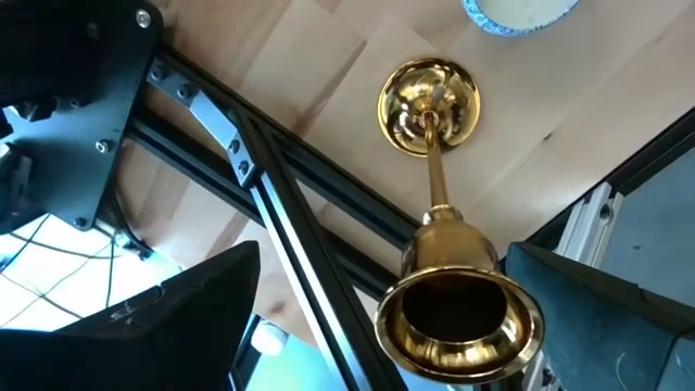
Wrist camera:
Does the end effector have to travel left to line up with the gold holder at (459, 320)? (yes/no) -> no
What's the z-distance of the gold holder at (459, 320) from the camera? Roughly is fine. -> 82 millimetres
